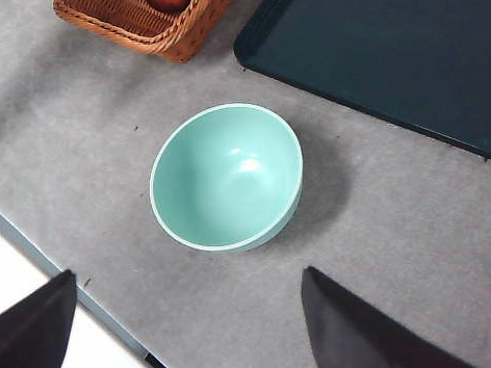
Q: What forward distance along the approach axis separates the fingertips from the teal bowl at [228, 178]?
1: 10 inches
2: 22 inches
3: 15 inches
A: 1
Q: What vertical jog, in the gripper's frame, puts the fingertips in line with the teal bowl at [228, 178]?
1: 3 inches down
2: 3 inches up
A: 1
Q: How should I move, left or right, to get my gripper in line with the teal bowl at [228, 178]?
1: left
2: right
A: 2
